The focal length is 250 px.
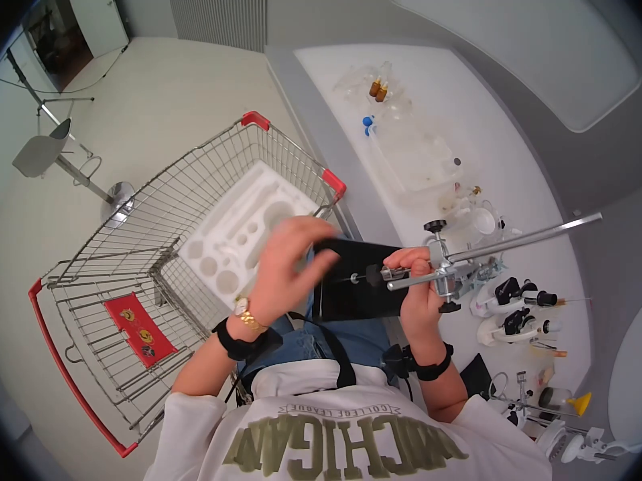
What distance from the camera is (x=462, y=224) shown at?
1.986 feet

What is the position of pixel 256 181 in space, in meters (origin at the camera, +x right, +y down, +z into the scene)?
(-0.224, -0.204, 0.822)

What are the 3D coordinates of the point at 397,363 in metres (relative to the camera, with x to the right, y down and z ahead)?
(0.117, 0.191, 0.337)

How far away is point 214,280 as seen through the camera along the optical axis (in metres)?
0.771

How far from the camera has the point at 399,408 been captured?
219mm

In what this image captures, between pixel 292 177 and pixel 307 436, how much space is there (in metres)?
0.796

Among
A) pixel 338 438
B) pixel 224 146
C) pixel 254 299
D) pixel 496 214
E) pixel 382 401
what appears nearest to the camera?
pixel 338 438

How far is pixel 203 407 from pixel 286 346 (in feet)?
0.752

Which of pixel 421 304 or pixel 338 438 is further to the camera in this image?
pixel 421 304

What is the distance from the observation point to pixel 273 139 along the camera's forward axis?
0.750 m

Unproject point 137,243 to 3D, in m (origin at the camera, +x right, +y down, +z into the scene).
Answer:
(-0.661, 0.014, 0.714)

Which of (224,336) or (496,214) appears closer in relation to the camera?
(224,336)

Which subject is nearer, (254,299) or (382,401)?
(382,401)

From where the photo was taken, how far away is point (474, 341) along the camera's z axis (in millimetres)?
643

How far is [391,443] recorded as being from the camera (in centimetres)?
16.9

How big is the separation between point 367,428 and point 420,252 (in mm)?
197

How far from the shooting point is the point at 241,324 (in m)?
0.305

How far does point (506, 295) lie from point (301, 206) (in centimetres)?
72.0

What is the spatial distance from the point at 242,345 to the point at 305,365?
0.119 metres

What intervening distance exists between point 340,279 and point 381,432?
26.7cm

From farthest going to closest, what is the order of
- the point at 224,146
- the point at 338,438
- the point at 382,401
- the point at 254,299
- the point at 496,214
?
the point at 224,146
the point at 496,214
the point at 254,299
the point at 382,401
the point at 338,438

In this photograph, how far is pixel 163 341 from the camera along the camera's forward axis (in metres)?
0.676

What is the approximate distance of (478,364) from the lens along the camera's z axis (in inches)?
24.42
